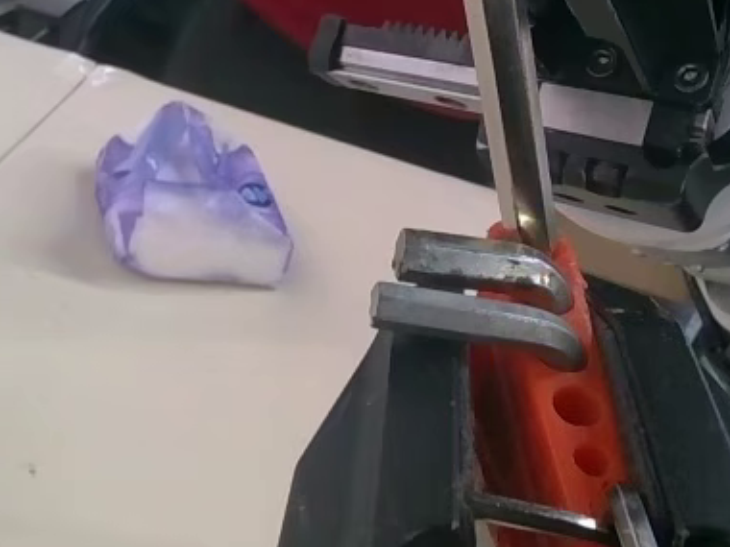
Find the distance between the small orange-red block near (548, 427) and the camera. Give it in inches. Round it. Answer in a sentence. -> From the lens, the small orange-red block near (548, 427) is about 3 in away.
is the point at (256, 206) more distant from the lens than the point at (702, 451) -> Yep
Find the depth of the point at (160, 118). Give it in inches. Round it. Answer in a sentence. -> Seen from the camera, the point at (160, 118) lies at a depth of 17 in.
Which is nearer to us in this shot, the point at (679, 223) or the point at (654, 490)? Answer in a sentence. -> Of the point at (679, 223) and the point at (654, 490), nearest the camera position is the point at (654, 490).
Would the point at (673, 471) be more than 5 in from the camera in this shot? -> Nope
